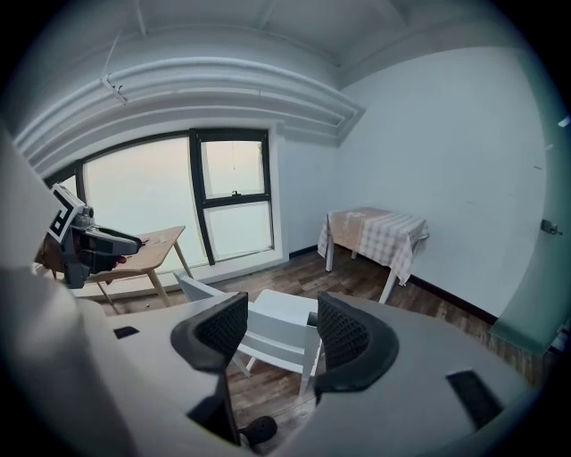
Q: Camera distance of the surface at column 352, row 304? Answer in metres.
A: 0.066 metres
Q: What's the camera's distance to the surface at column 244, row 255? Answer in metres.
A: 1.856 metres
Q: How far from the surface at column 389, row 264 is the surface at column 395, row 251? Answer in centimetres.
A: 13.0 centimetres
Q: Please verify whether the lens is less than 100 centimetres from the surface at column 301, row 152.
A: no
